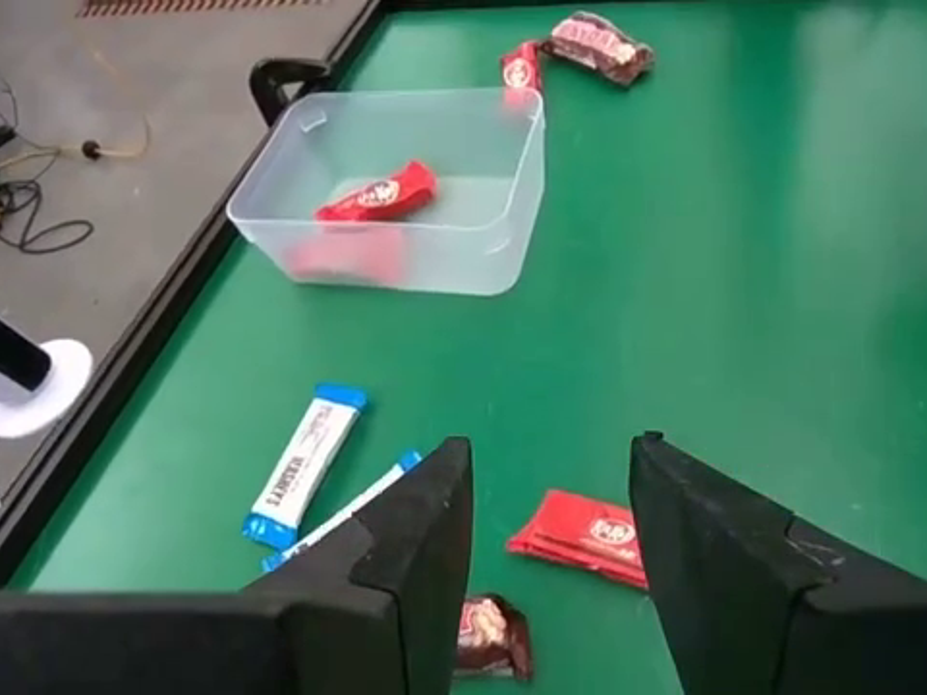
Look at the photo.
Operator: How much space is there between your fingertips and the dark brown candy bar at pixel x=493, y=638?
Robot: 179 mm.
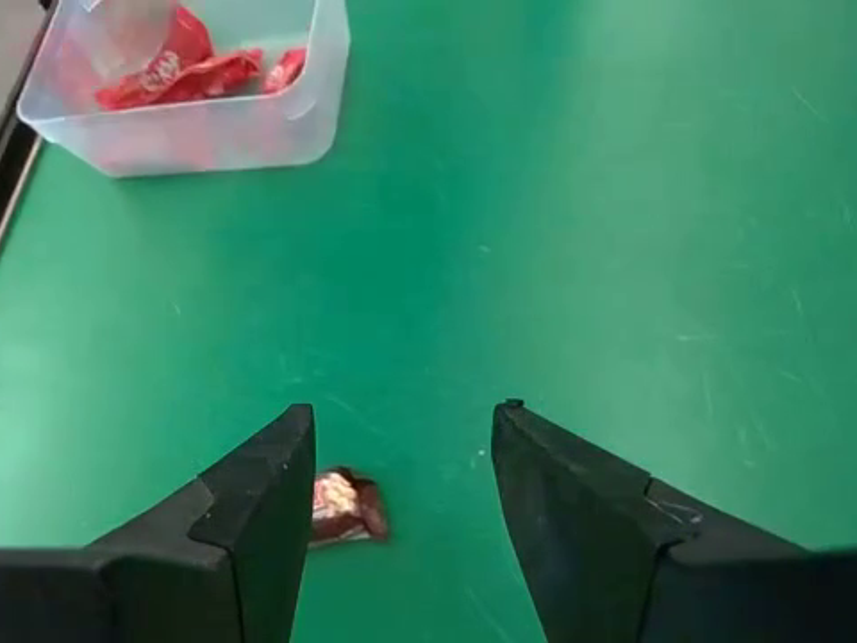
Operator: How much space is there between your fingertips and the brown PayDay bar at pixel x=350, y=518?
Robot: 155 mm.
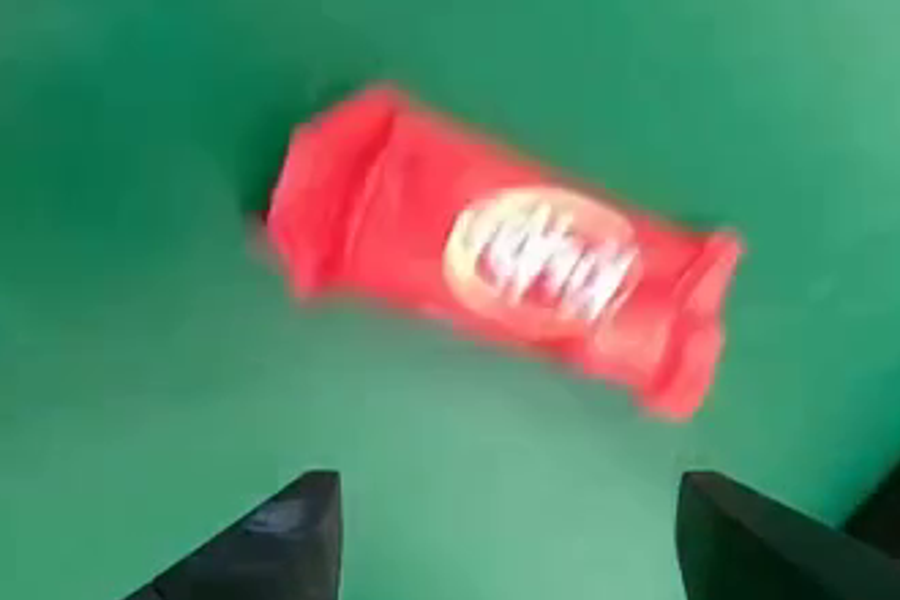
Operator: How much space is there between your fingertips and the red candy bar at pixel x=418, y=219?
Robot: 72 mm.
